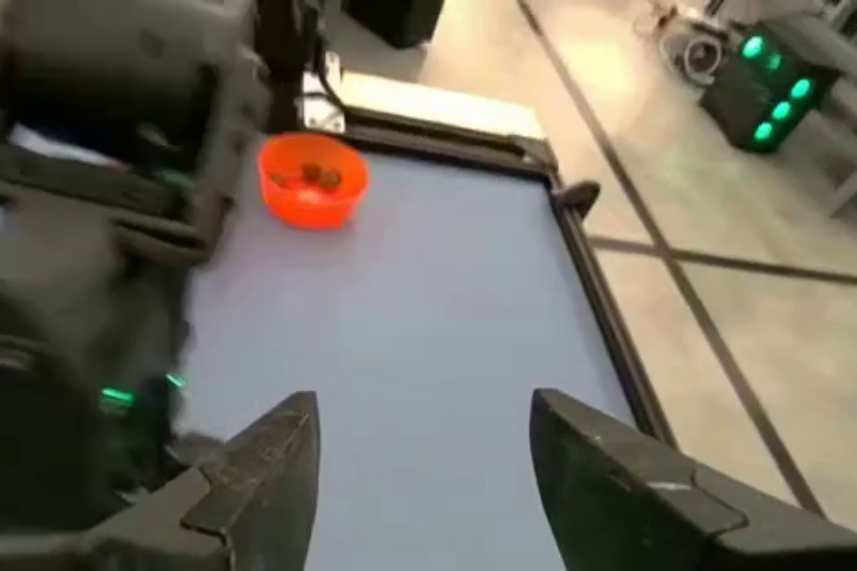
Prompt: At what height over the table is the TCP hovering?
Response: ~13 inches.

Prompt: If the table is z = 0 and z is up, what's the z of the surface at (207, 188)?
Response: ~12 inches.

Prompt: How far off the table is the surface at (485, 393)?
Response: ~0 inches.

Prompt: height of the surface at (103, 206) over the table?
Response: ~11 inches.

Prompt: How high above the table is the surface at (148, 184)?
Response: ~12 inches.

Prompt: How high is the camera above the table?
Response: ~16 inches.

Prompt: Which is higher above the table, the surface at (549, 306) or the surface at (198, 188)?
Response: The surface at (198, 188).

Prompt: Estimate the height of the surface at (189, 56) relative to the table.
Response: ~13 inches.

